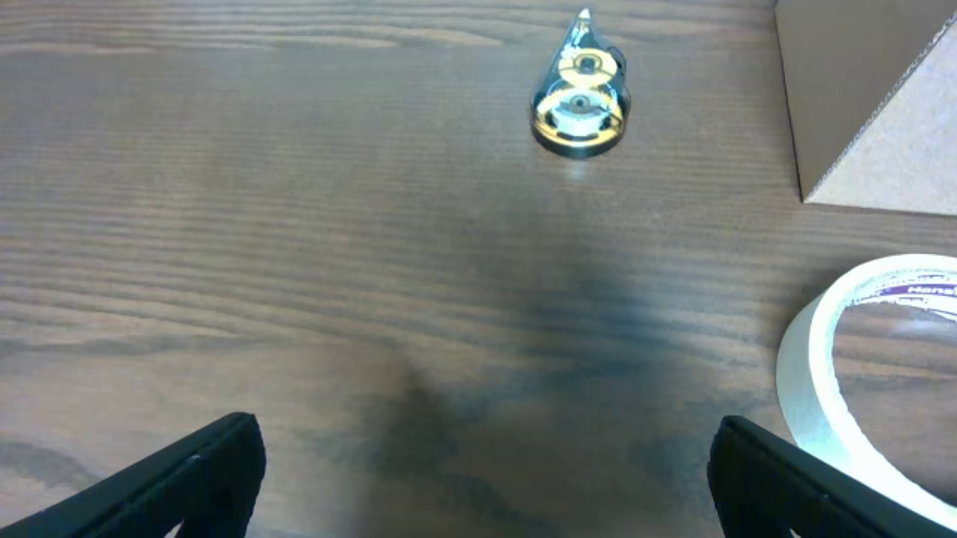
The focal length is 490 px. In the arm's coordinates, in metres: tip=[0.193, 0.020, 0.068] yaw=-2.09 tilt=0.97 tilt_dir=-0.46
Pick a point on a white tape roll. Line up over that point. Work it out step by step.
White tape roll: at (912, 278)
Where the gripper would land: (500, 483)
Error right in the image ≈ 0.145 m
Error up in the image ≈ 0.062 m
Image right, in the arm's axes = (cos(yaw), sin(yaw)) = (cos(-2.09), sin(-2.09)) = (-0.496, -0.868)
Image up, in the arm's axes = (-sin(yaw), cos(yaw)) = (0.868, -0.496)
Move = error right · image right + error up · image up = 0.145 · (-0.496, -0.868) + 0.062 · (0.868, -0.496) = (-0.018, -0.157) m
Target = tip + move = (0.193, 0.020) + (-0.018, -0.157) = (0.175, -0.137) m
Length of the move = √((-0.018)² + (-0.157)²) = 0.158 m
Already lined up (within 0.02 m)? 0.158 ≥ 0.02, so no
